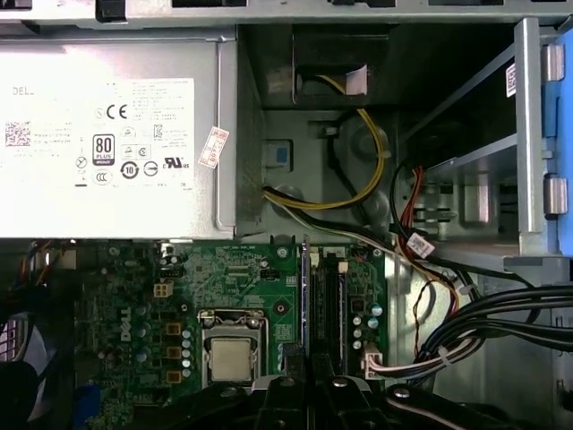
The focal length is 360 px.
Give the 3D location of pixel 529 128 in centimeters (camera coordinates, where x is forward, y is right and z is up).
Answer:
(12.5, 8.7, 3.2)

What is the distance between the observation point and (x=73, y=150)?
136 millimetres

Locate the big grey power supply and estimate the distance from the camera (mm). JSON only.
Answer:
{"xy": [108, 134], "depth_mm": 136}

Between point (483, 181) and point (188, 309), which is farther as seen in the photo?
point (188, 309)

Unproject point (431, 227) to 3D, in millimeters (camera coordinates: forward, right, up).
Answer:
(277, 115, -7)

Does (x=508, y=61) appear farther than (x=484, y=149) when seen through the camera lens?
No

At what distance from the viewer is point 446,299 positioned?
28.6cm

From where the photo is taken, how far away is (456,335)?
0.209 meters

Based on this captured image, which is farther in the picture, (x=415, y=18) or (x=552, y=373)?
(x=552, y=373)

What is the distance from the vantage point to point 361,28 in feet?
0.436

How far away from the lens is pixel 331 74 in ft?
0.469

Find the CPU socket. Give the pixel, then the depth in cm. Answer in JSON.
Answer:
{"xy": [231, 344], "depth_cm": 26.8}

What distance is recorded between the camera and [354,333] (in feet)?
0.850

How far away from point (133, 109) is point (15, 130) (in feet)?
0.156

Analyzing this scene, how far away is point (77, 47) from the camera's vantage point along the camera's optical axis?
0.136 metres

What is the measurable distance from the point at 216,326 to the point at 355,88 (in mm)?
202

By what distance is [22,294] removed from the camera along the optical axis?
0.193 metres

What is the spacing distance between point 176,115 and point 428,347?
0.634 feet

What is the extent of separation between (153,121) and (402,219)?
0.174 meters
